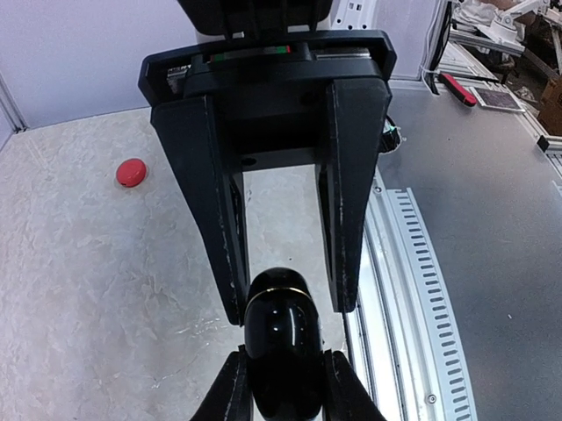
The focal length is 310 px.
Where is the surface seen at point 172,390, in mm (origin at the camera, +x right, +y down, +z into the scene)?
(-110, 181, 263)

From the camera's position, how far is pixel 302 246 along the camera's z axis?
0.367 metres

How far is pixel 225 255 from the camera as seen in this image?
9.9 centimetres

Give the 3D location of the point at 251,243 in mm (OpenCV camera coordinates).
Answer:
(-37, 39, 370)

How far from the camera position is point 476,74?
67.9cm

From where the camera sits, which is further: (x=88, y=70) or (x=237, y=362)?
(x=88, y=70)

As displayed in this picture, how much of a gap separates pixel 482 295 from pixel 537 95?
3.096 m

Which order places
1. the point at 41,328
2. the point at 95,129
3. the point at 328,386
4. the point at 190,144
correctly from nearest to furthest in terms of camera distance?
the point at 328,386, the point at 190,144, the point at 41,328, the point at 95,129

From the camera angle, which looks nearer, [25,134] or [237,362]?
[237,362]

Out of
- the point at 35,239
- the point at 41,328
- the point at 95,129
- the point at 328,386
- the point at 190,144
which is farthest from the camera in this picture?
the point at 95,129

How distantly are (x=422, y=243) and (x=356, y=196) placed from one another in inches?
12.35

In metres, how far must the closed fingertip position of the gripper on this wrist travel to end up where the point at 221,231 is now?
0.049

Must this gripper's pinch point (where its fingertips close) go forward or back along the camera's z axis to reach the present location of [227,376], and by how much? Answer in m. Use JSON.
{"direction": "back", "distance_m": 0.021}

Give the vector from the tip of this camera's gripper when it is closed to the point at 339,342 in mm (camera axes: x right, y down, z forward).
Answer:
(58, 84, 202)

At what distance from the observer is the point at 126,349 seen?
28.6cm

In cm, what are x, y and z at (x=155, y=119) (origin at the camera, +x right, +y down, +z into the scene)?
(-4.2, -3.1, 9.5)

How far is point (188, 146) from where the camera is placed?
0.095 metres

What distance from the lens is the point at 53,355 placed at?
0.270 metres

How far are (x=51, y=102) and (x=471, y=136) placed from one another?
93.1cm

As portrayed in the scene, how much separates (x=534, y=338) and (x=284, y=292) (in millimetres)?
394

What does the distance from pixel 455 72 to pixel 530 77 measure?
9.764ft

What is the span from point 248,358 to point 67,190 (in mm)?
495

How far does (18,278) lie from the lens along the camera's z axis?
328 millimetres

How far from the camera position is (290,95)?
4.06 inches

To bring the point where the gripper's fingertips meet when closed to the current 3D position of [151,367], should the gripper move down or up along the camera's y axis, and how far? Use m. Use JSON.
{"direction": "down", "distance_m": 0.112}

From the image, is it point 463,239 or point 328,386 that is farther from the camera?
point 463,239

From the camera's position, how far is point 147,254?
35.9 cm
